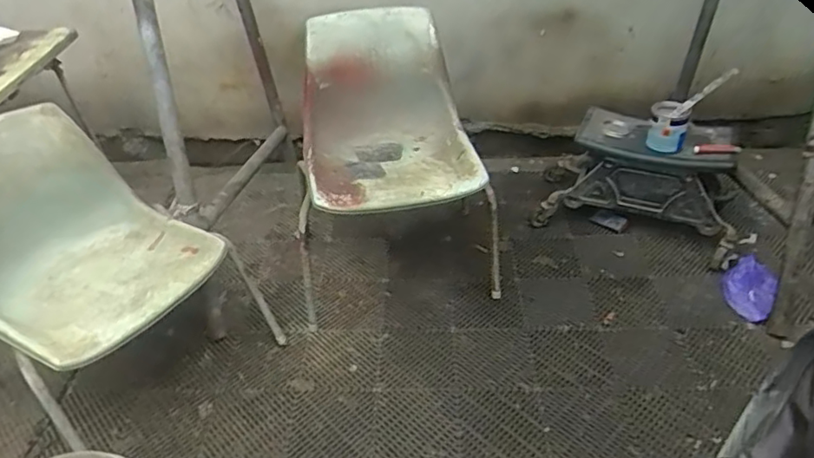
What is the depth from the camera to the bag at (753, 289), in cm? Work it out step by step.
Opposite edges: (725, 271), (770, 314)
True size across the line of sight ≈ 17.4 cm
Apparent size = √((770 - 725)² + (314 - 271)²) = 62 px
Focal length ≈ 580 px
Depth = focal length · true size / apparent size = 580 · 17.4 / 62 = 162.8 cm
